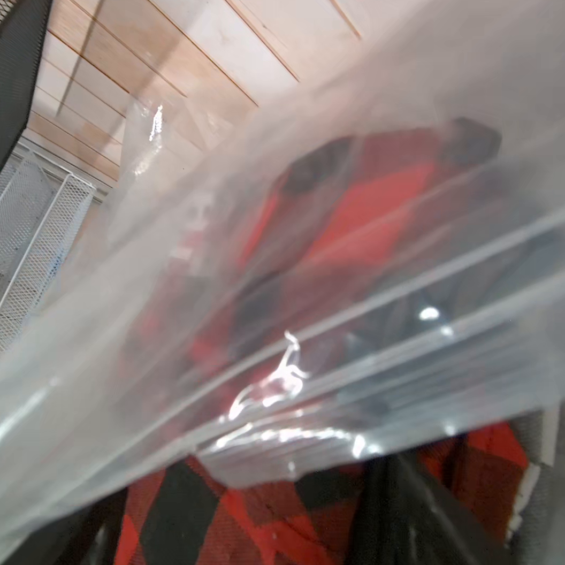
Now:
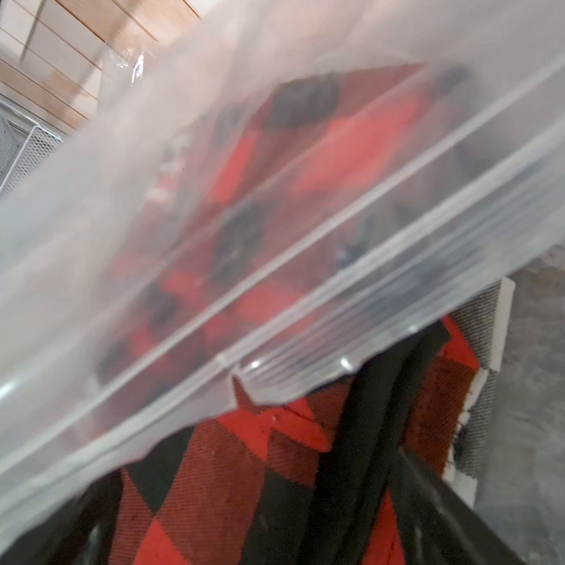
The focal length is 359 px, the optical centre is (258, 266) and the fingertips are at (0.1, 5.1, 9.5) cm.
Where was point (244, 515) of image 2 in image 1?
out of view
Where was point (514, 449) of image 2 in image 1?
out of view
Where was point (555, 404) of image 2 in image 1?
out of view
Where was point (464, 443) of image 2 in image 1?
[517, 552]
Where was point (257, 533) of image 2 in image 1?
out of view
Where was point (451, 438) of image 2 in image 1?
[502, 548]
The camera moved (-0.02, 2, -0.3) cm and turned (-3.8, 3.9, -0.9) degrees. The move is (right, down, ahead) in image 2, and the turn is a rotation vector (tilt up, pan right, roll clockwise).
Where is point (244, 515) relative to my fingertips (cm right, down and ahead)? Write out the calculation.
Match in image 1: out of view, so can't triangulate
Depth by eye ≈ 11.6 cm
Right of the camera ≈ -0.5 cm
Down from the camera ≈ 7.5 cm
From the fingertips = (right, down, depth) - fingertips = (-0.5, 7.5, 11.6) - (0.1, 5.1, 9.5) = (-0.6, 2.4, 2.1) cm
Between the fingers? no
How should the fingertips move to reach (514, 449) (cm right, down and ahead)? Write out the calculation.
Match in image 1: out of view, so can't triangulate
Depth by eye ≈ 13.5 cm
Right of the camera ≈ 9.7 cm
Down from the camera ≈ 6.4 cm
From the fingertips = (right, down, depth) - fingertips = (9.7, 6.4, 13.5) - (0.1, 5.1, 9.5) = (9.6, 1.3, 4.0) cm
Between the fingers? no
